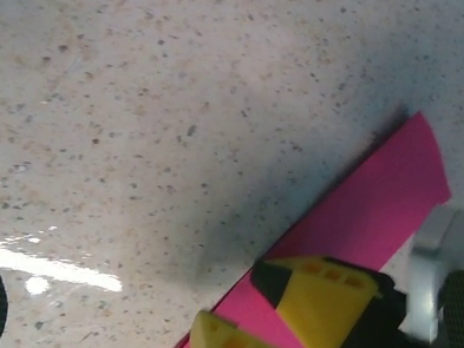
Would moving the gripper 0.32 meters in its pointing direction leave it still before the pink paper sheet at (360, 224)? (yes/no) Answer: No
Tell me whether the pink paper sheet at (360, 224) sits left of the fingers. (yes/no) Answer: No
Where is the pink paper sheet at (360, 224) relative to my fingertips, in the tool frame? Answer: 0.084 meters right, 0.112 meters down and 0.156 meters forward
